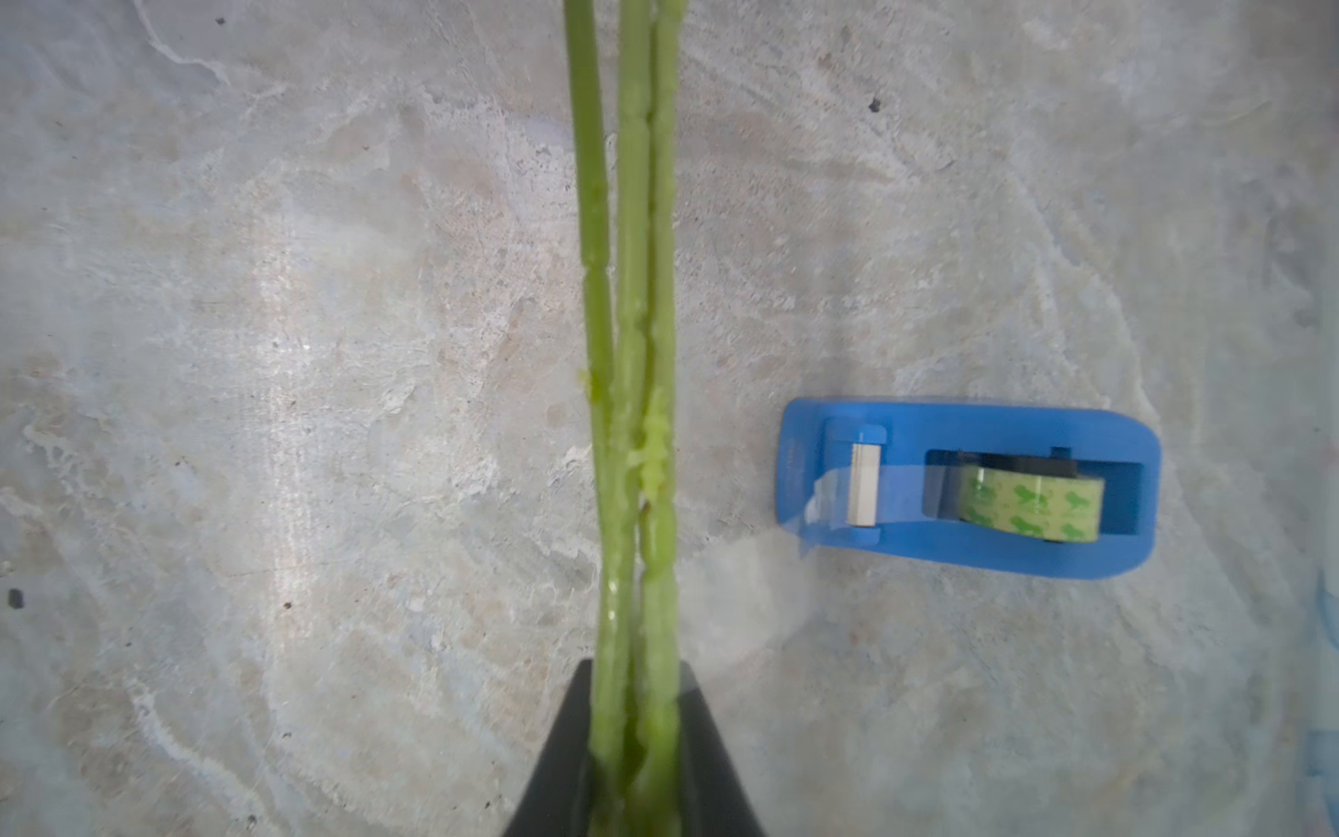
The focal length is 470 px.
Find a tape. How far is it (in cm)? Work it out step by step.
Position in the image: (1025, 503)
Edge pixels: (1027, 535), (1033, 475)
Apparent size = √((1033 - 1027)² + (535 - 475)²) = 60 px
True size ≈ 1.8 cm
Distance = focal length × true size / apparent size = 470 × 1.8 / 60 = 14.1 cm
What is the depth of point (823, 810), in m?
0.203
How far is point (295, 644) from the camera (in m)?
0.176
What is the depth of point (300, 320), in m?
0.171
